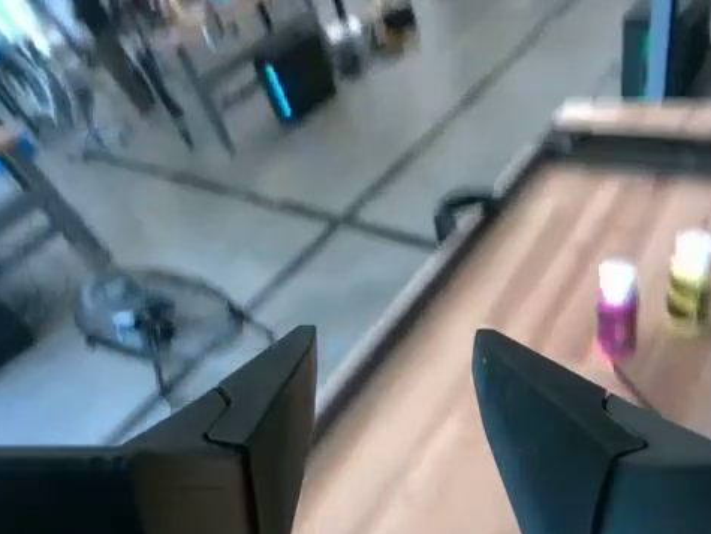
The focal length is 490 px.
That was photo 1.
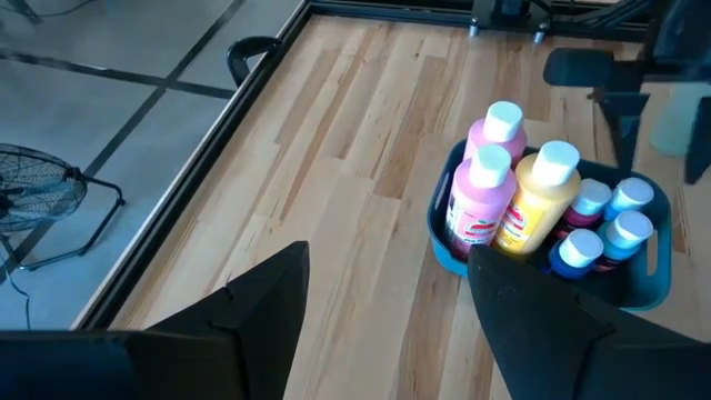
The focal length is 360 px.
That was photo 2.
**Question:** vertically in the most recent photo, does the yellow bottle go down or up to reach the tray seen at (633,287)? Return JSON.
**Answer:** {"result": "down"}

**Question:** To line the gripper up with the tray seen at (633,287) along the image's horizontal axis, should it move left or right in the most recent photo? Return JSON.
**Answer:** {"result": "right"}

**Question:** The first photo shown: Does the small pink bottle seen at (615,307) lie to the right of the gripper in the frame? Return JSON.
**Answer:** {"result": true}

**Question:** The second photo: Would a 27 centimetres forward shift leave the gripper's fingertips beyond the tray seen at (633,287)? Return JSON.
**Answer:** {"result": true}

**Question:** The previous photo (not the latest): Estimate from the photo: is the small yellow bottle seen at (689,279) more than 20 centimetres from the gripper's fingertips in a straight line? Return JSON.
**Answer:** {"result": true}

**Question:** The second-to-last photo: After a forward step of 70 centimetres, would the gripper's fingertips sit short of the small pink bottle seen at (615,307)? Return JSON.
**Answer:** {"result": false}

